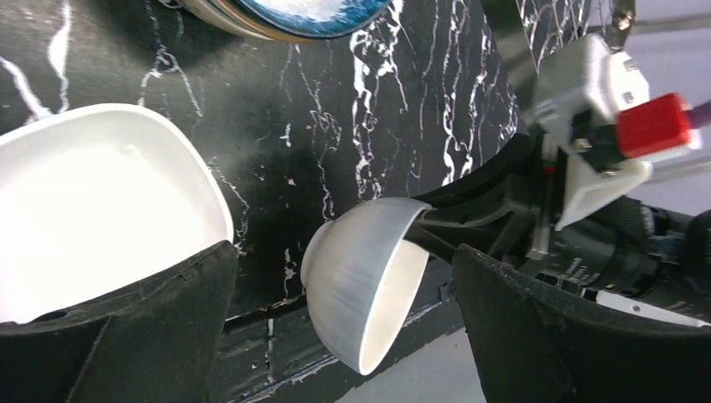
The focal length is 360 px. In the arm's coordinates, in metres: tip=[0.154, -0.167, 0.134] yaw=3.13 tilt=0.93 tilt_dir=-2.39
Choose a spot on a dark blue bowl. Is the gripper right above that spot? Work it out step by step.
Dark blue bowl: pixel (309, 18)
Spot straight below the gripper: (214, 193)
Error right in the picture ~ 0.015 m
Error up in the picture ~ 0.093 m
Picture right, in the arm's axes = (cos(yaw), sin(yaw)) = (cos(3.13), sin(3.13)) = (-1.000, 0.012)
Picture up, in the arm's axes = (-sin(yaw), cos(yaw)) = (-0.012, -1.000)
Move = error right * picture right + error up * picture up = 0.015 * (-1.000, 0.012) + 0.093 * (-0.012, -1.000) = (-0.016, -0.093) m
Target = tip + move = (0.154, -0.167) + (-0.016, -0.093) = (0.138, -0.260) m
Length of the move = sqrt((-0.016)**2 + (-0.093)**2) = 0.094 m
Lined up (within 0.02 m)? 0.094 >= 0.02, so no
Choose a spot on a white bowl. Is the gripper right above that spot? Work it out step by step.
White bowl: pixel (364, 264)
Spot straight below the gripper: (214, 193)
Error right in the picture ~ 0.038 m
Error up in the picture ~ -0.029 m
Picture right, in the arm's axes = (cos(yaw), sin(yaw)) = (cos(3.13), sin(3.13)) = (-1.000, 0.012)
Picture up, in the arm's axes = (-sin(yaw), cos(yaw)) = (-0.012, -1.000)
Move = error right * picture right + error up * picture up = 0.038 * (-1.000, 0.012) + (-0.029) * (-0.012, -1.000) = (-0.038, 0.029) m
Target = tip + move = (0.154, -0.167) + (-0.038, 0.029) = (0.116, -0.138) m
Length of the move = sqrt((-0.038)**2 + 0.029**2) = 0.048 m
Lined up (within 0.02 m)? 0.048 >= 0.02, so no
